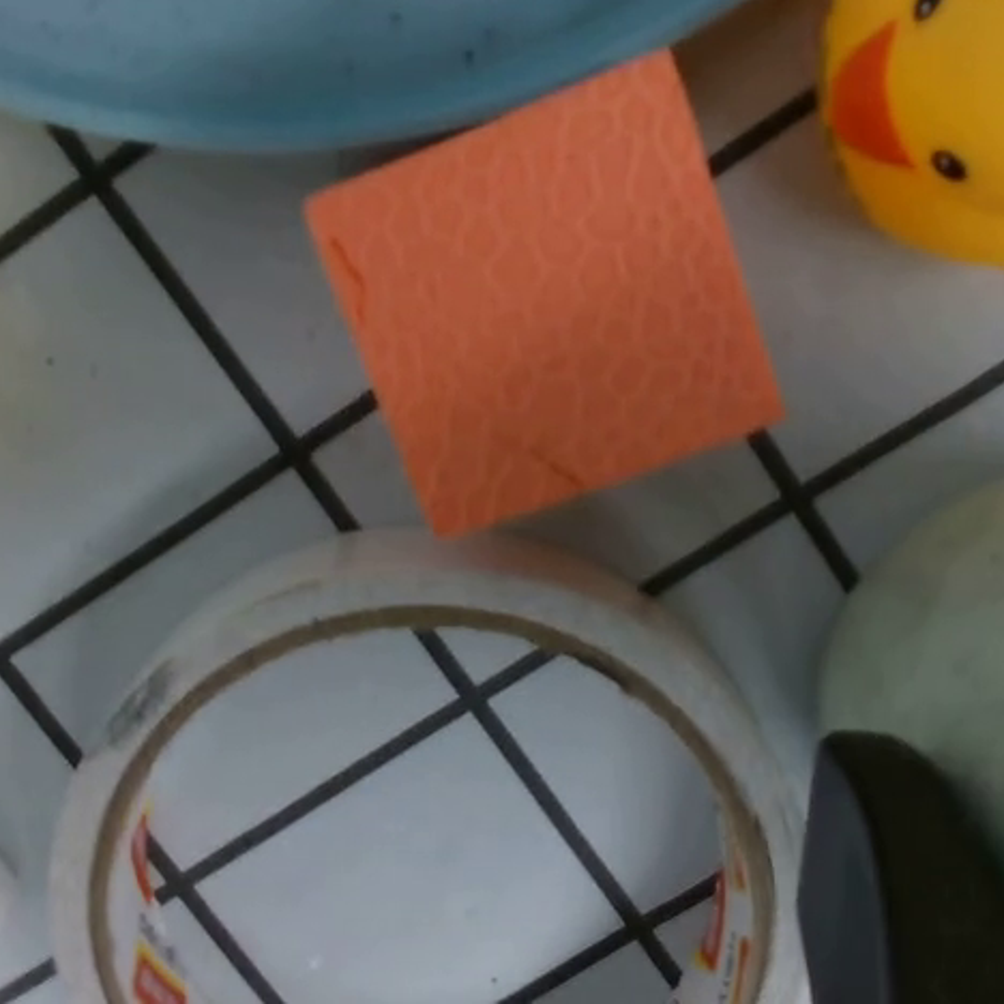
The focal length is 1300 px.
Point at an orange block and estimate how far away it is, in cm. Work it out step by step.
Location: (548, 286)
Edges: (368, 372), (728, 233)
Apparent span = √((728 − 368)² + (372 − 233)²) = 386 px
Physical span ≈ 4.1 cm
Depth = focal length × physical span ÷ apparent span = 1300 × 4.1 ÷ 386 = 13.8 cm
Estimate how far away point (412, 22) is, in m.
0.171
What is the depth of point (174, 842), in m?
0.201
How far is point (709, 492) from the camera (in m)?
0.190
